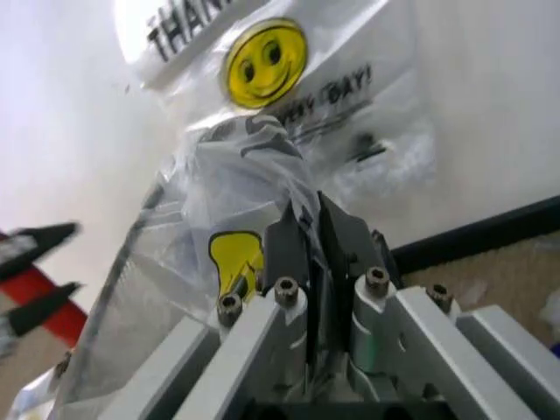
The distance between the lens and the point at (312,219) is 0.122 m.
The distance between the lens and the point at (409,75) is 0.309 m.
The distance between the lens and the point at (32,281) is 0.764 m.
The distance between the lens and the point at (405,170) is 0.351 m.
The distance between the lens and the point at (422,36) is 0.344 m.
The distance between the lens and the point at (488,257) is 0.469 m.
